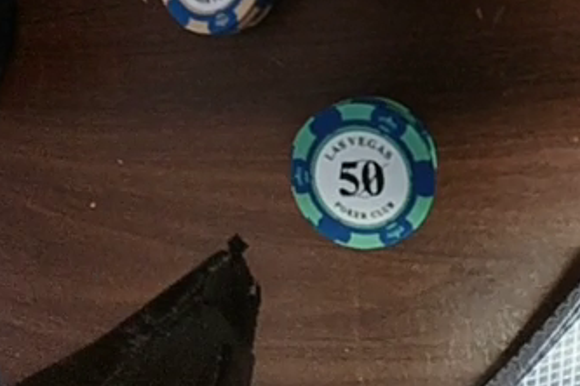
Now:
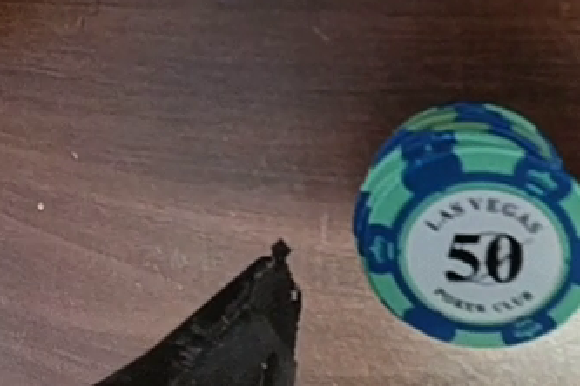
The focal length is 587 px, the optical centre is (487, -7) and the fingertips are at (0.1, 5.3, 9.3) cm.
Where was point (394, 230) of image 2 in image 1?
[307, 162]
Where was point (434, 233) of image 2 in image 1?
[330, 162]
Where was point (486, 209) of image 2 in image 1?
[358, 144]
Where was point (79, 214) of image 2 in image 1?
[121, 206]
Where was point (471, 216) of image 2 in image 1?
[350, 149]
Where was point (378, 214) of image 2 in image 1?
[298, 152]
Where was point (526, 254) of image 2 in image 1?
[386, 174]
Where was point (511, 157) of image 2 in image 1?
[369, 109]
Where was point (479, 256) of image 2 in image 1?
[358, 177]
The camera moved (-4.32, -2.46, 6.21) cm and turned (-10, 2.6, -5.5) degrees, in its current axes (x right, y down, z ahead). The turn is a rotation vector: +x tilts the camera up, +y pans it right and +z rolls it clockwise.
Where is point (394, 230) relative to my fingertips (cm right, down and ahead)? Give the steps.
Same point in image 1: (307, 162)
Lens distortion: large, but it has little effect on this depth
With the camera's turn undone = (307, 162) rotated by (10, -2.6, 5.5) degrees = (273, 38)
Shift in y = 38 - 230 = -192 px
Pixels from centre = 38 - (-7) = 45 px
Depth = (focal length * move down - pixels from centre * move ahead) / shift = (587 * (-2.46) - 45 * 6.21) / (-192) = (-1444.02 - 279.45) / (-192) = -1723.47 / (-192) = 9.0 cm
Right of the camera: about -1.5 cm
Down from the camera: about 3.9 cm
Offset = (right, down, depth) - fingertips = (-1.5, 3.9, 9.0) - (0.1, 5.3, 9.3) = (-1.6, -1.4, -0.3) cm
Between the fingers? maybe
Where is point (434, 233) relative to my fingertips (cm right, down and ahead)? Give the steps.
Same point in image 1: (330, 162)
Lens distortion: large, but it has little effect on this depth
With the camera's turn undone = (330, 162) rotated by (10, -2.6, 5.5) degrees = (296, 40)
Shift in y = 40 - 233 = -193 px
Pixels from centre = 40 - (-7) = 47 px
Depth = (focal length * move down - pixels from centre * move ahead) / shift = (587 * (-2.46) - 47 * 6.21) / (-193) = (-1444.02 - 291.87) / (-193) = -1735.89 / (-193) = 9.0 cm
Right of the camera: about -0.9 cm
Down from the camera: about 3.9 cm
Offset = (right, down, depth) - fingertips = (-0.9, 3.9, 9.0) - (0.1, 5.3, 9.3) = (-1.0, -1.4, -0.3) cm
Between the fingers? maybe
